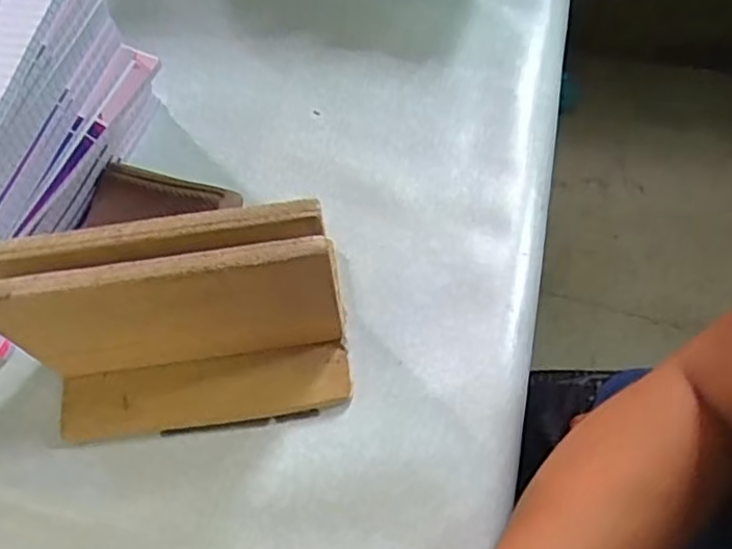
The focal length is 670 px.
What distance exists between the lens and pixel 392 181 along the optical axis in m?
0.432

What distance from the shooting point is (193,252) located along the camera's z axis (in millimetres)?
287

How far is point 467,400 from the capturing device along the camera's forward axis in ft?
1.194

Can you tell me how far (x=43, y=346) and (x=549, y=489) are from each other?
256 millimetres

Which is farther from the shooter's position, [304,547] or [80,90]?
[80,90]

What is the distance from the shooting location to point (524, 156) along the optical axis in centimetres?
43.4

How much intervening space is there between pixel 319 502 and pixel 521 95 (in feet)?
0.960

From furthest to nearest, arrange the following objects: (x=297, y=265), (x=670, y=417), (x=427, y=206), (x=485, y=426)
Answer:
(x=427, y=206) → (x=485, y=426) → (x=670, y=417) → (x=297, y=265)

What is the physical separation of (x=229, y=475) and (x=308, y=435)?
0.046 m

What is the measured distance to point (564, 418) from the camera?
53.3 centimetres

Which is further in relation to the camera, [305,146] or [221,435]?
[305,146]

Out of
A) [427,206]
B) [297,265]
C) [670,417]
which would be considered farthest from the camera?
[427,206]

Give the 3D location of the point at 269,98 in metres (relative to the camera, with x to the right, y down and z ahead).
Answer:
(-0.066, -0.121, 0.457)

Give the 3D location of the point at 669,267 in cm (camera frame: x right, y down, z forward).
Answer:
(60.5, -1.3, 135.5)

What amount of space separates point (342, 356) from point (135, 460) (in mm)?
124

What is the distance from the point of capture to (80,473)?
0.353 metres

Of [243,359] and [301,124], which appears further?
[301,124]

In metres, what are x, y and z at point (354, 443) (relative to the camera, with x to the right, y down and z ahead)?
(-0.006, 0.090, 0.355)

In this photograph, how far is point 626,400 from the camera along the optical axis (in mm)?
342

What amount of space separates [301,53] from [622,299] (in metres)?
1.013

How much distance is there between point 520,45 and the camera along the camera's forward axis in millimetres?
470

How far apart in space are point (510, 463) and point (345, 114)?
246mm

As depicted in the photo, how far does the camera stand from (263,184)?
0.434 meters
